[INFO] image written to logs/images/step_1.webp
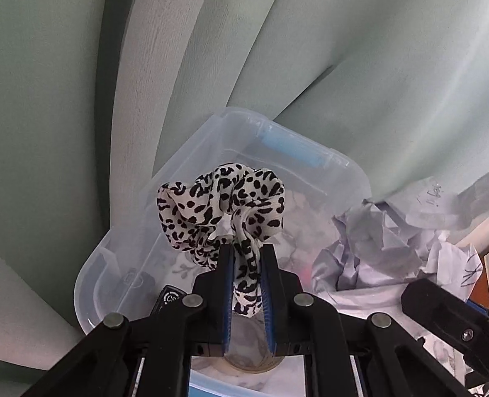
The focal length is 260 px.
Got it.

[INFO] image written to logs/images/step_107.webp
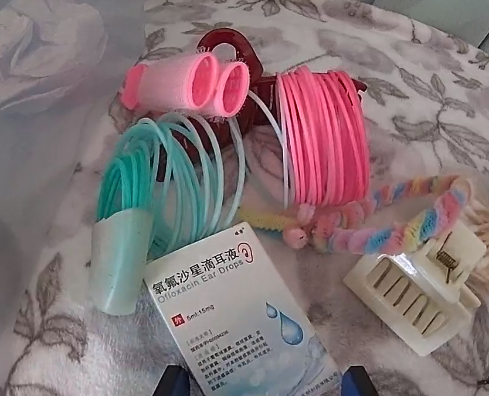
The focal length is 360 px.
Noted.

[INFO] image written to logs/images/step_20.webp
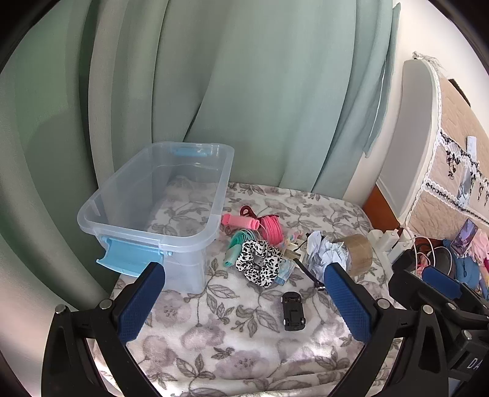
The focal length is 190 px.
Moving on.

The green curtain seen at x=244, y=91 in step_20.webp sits 0.365m from the camera.
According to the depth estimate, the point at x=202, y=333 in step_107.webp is 0.111m from the camera.
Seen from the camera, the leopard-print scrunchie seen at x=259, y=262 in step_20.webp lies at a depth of 0.324m.
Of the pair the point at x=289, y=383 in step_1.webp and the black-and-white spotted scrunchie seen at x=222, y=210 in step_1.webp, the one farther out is the point at x=289, y=383 in step_1.webp.
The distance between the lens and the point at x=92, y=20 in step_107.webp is 0.170m.
